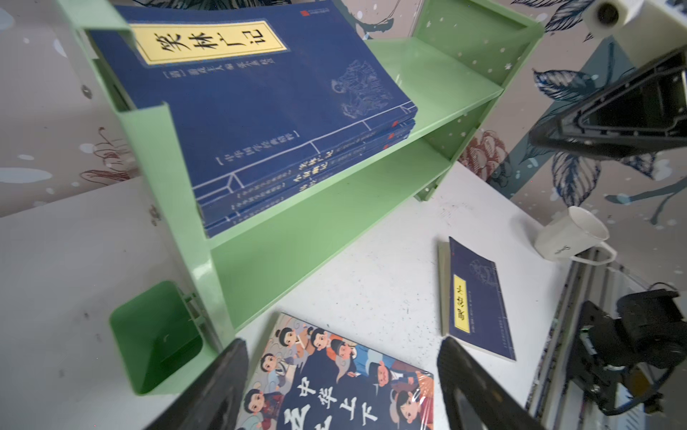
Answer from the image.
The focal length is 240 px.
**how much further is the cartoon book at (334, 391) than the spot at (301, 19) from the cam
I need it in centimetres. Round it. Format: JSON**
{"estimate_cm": 12}

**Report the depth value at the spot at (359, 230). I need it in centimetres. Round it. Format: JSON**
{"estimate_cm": 35}

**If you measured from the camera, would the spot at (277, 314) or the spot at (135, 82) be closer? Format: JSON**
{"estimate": "spot at (135, 82)"}

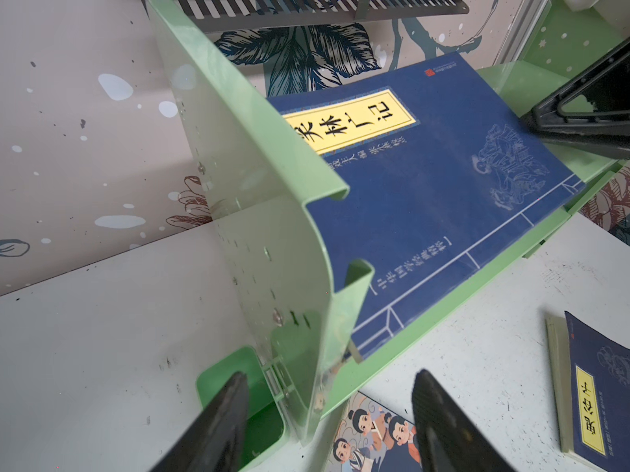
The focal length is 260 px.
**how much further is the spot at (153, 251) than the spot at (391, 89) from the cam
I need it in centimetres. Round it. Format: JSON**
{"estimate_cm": 32}

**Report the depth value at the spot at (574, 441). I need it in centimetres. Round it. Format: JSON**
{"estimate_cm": 31}

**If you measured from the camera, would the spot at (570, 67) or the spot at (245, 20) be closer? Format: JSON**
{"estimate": "spot at (245, 20)"}

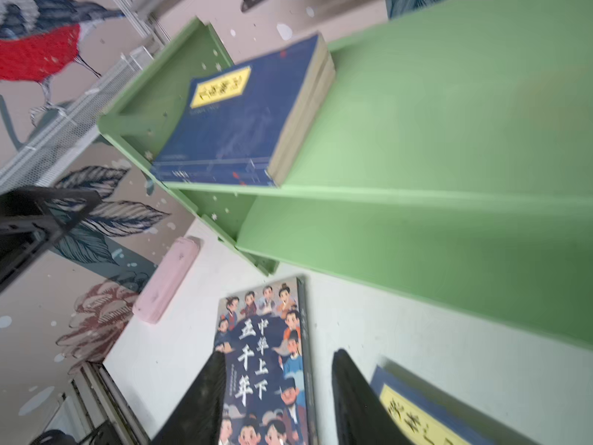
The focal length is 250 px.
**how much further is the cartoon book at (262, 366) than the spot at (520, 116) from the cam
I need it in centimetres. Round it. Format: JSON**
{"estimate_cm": 25}

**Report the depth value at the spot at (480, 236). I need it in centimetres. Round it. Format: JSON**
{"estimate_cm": 25}

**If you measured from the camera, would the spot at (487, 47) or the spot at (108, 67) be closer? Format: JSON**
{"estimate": "spot at (487, 47)"}

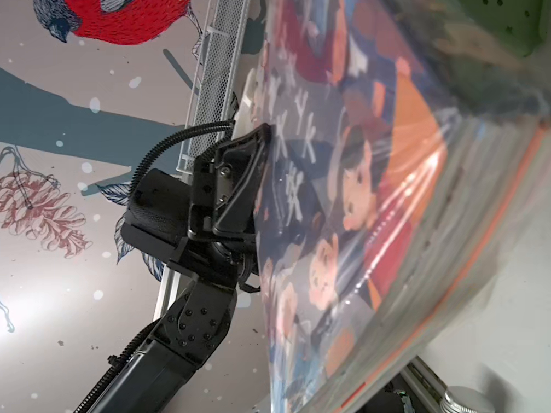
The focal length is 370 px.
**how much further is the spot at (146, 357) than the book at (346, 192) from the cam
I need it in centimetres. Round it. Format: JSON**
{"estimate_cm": 27}

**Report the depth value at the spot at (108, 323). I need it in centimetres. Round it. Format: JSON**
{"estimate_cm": 74}

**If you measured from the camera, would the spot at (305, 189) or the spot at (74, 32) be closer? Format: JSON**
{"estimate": "spot at (305, 189)"}

